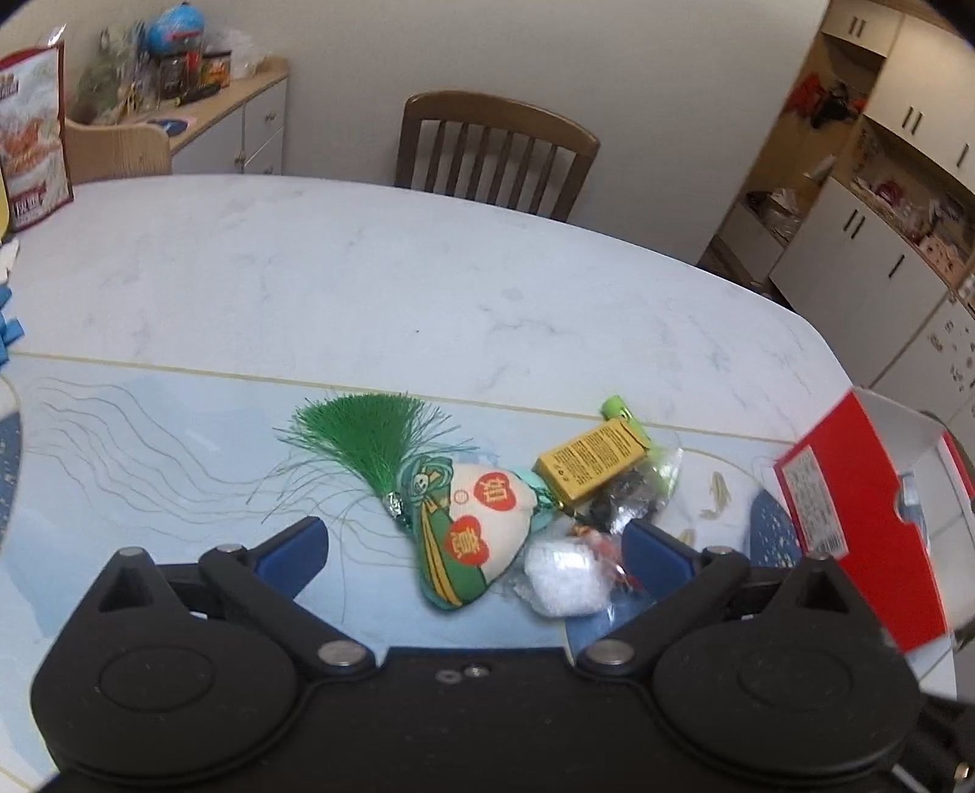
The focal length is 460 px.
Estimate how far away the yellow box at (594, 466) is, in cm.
27.8
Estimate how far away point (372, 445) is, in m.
0.266
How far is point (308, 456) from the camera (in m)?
0.251
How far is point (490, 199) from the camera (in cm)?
103.9
